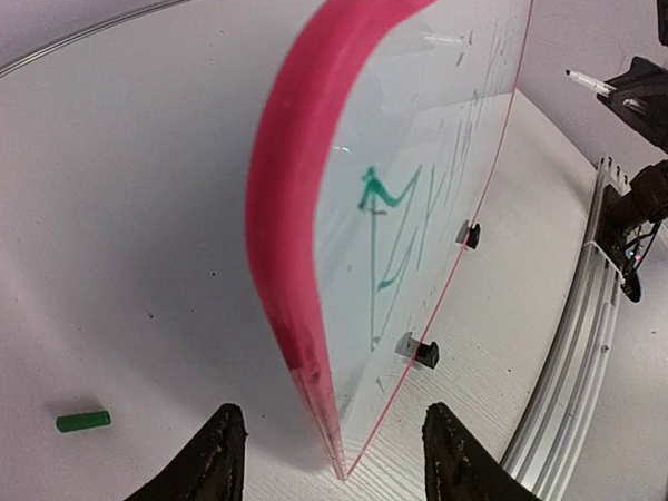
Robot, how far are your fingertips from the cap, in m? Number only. 0.238
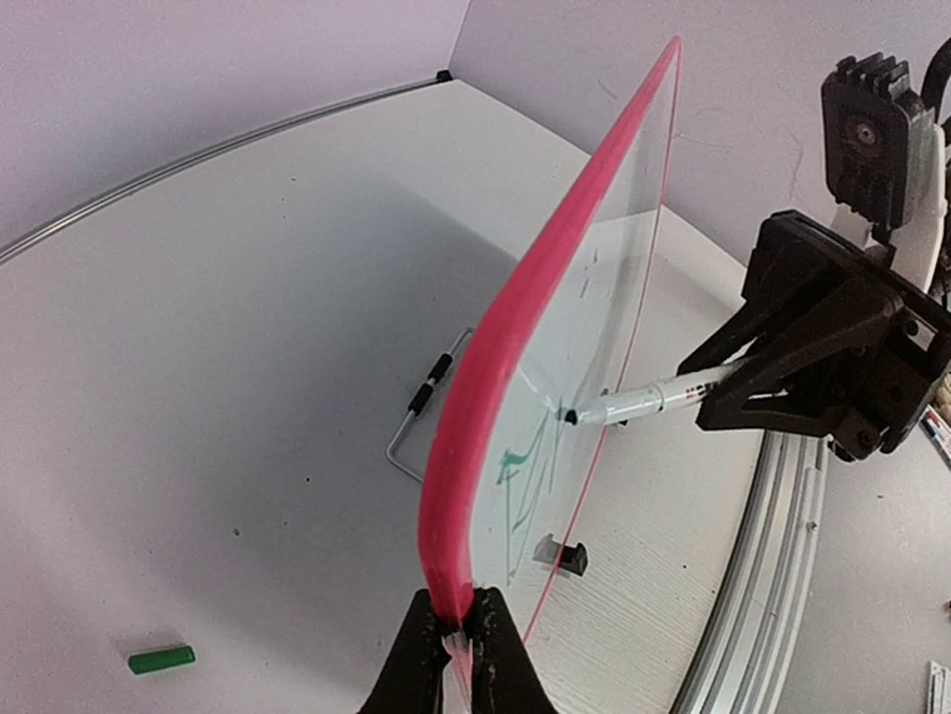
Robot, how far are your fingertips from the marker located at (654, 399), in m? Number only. 0.084
